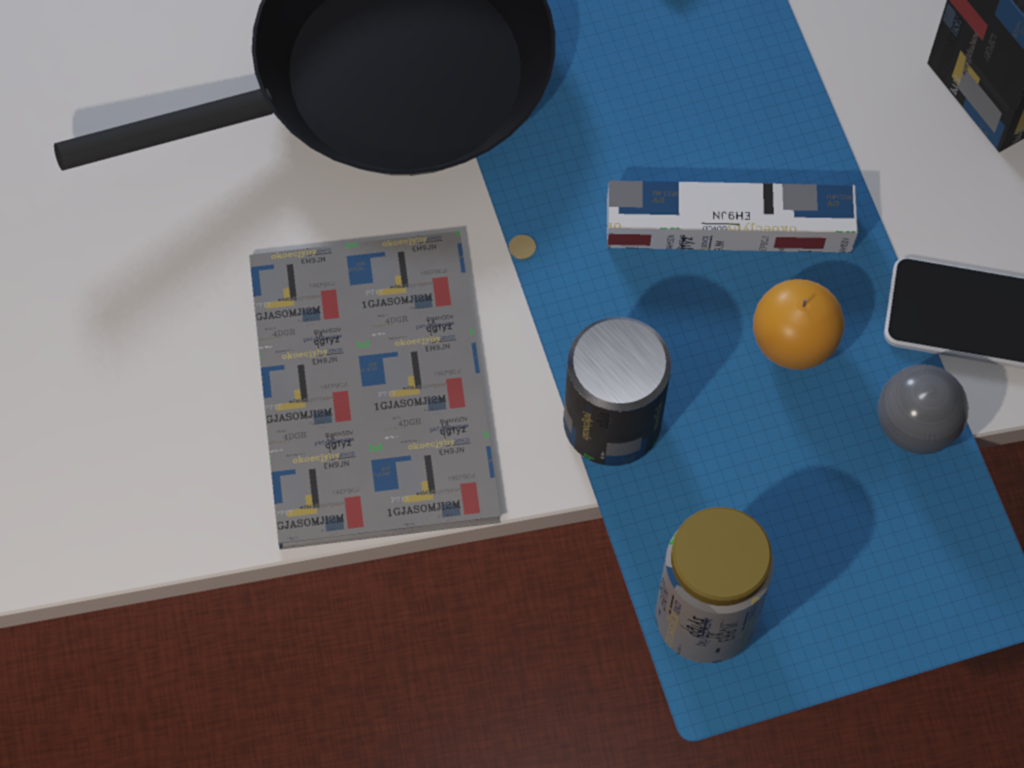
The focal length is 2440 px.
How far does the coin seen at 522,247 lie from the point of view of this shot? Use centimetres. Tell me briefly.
About 190 centimeters from the camera.
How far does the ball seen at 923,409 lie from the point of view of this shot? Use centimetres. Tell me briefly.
About 178 centimeters from the camera.
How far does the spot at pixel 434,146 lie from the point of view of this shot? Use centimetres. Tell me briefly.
About 193 centimeters from the camera.
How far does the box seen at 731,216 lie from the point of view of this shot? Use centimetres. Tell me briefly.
About 187 centimeters from the camera.
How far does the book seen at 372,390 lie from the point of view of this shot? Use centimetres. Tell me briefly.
About 183 centimeters from the camera.
